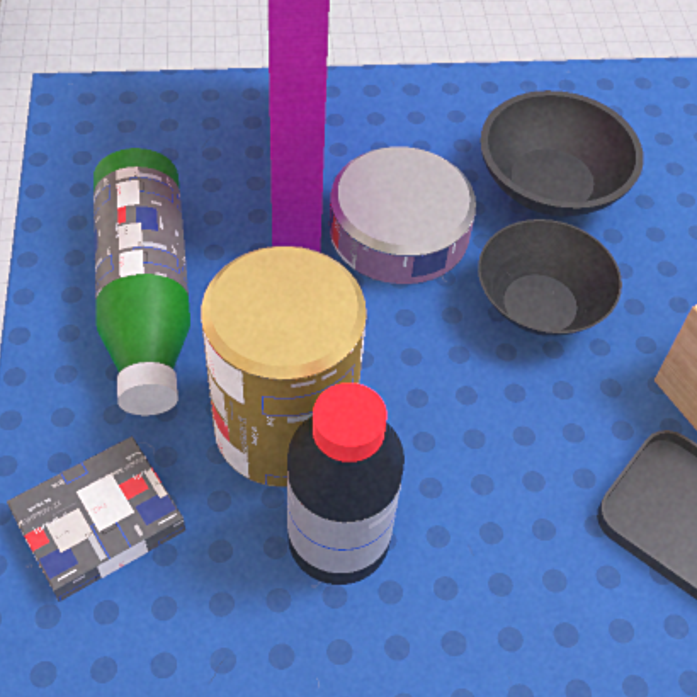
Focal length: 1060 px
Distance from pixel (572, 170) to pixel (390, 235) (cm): 14.7
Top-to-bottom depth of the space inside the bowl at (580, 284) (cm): 2.8
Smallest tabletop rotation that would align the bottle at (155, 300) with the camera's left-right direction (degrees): 81
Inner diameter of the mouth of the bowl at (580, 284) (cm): 7.8
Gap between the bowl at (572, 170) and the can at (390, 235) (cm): 1.5
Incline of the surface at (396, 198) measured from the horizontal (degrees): 0
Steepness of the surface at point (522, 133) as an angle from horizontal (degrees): 49
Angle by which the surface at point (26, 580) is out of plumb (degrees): 90
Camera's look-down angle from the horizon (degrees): 56
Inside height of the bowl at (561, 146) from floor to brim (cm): 2.8
